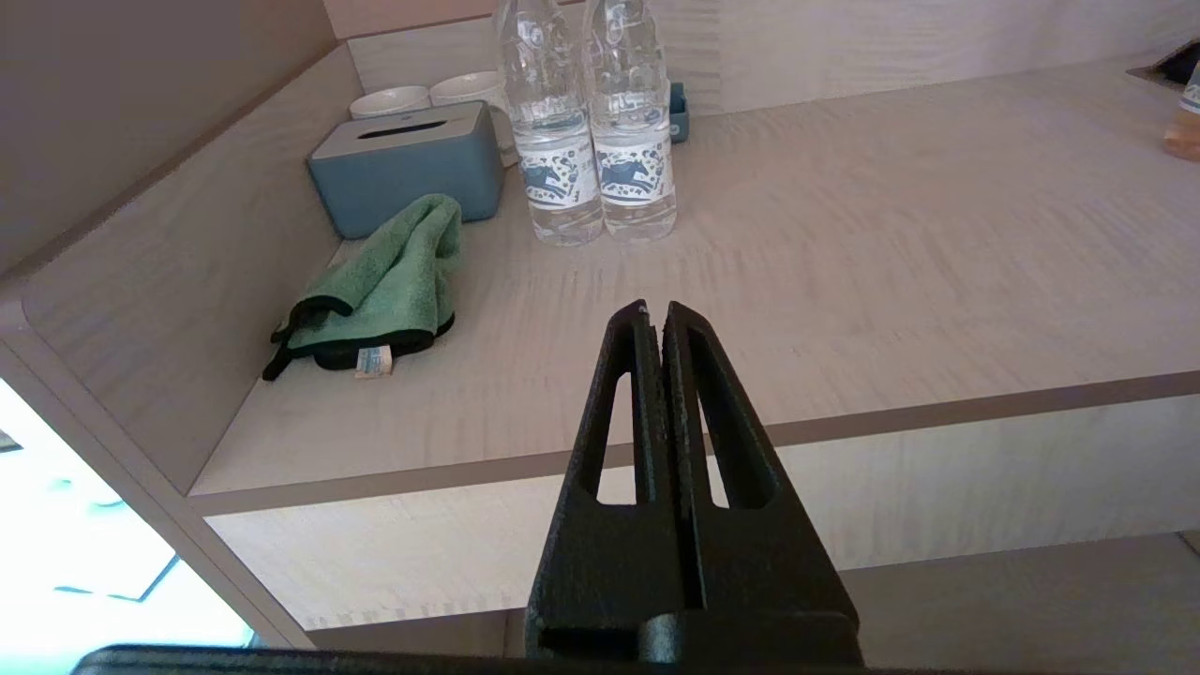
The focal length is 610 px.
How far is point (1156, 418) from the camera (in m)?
0.356
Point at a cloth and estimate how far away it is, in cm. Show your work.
Pixel: (377, 301)
Edges: (339, 264), (411, 352)
Span in pixels = √((411 − 339)² + (352 − 264)²) = 114 px
Actual span ≈ 8.2 cm
Depth = focal length × actual span / span in pixels = 610 × 8.2 / 114 = 43.9 cm
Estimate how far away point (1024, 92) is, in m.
0.691
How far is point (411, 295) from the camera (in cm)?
43.0
